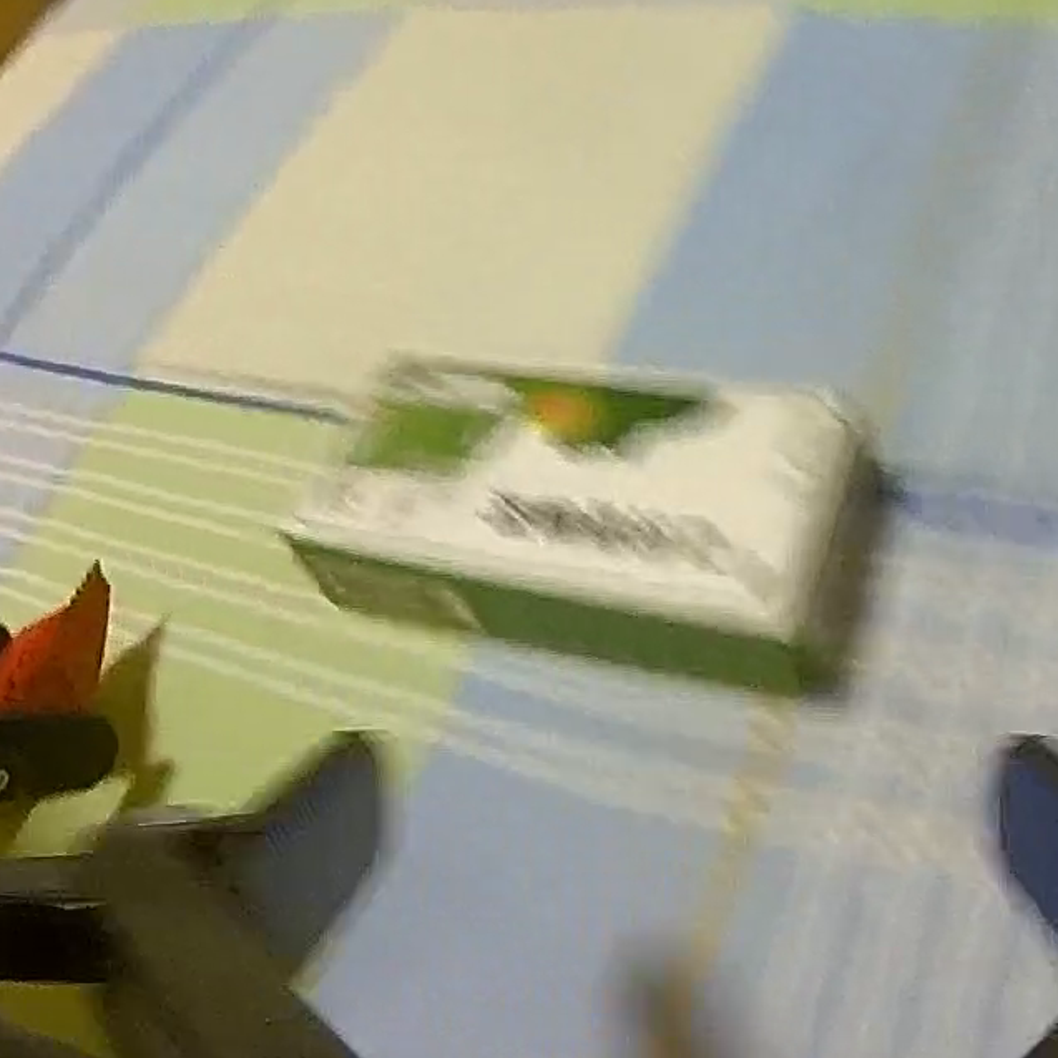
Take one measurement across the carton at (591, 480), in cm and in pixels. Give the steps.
Physical size: about 5.8 cm
Opposite edges: (559, 651), (611, 375)
Apparent size = sqrt((611 - 559)^2 + (651 - 375)^2) = 281 px
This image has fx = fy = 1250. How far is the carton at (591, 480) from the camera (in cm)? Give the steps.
Depth = focal length * physical size / apparent size = 1250 * 5.8 / 281 = 25.8 cm
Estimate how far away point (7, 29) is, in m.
1.03
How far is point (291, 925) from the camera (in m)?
0.10
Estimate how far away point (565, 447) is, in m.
0.25
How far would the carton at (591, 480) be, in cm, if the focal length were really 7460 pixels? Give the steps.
Depth = focal length * physical size / apparent size = 7460 * 5.8 / 281 = 154.0 cm
